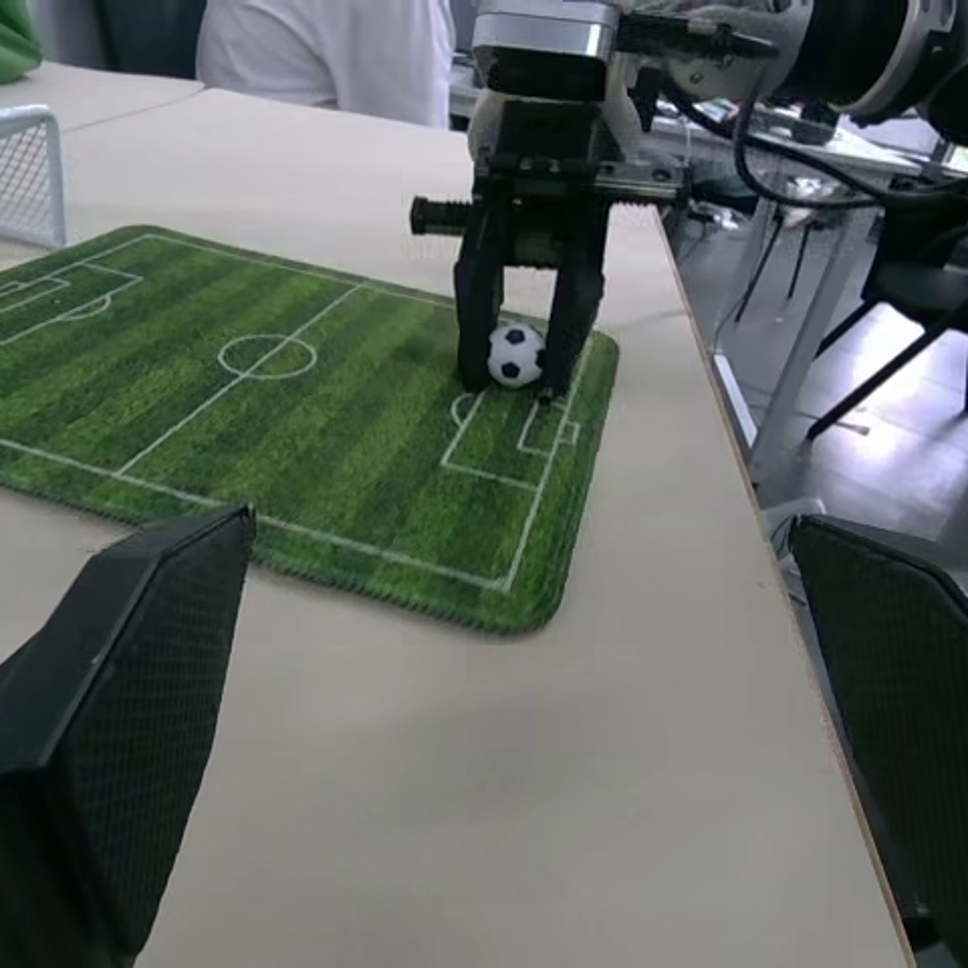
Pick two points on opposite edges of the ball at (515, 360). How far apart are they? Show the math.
Real span ≈ 2.5 cm
Edge pixels: (513, 388), (518, 323)
Apparent span = √((518 − 513)² + (388 − 323)²) = 65 px
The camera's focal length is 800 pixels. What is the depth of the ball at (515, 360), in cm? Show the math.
Depth = focal length × real span / apparent span = 800 × 2.5 / 65 = 30.8 cm
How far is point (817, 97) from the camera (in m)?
0.335
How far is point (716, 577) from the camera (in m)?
0.239
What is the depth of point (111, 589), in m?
0.071
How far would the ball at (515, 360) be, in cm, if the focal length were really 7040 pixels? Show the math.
Depth = focal length × real span / apparent span = 7040 × 2.5 / 65 = 270.8 cm
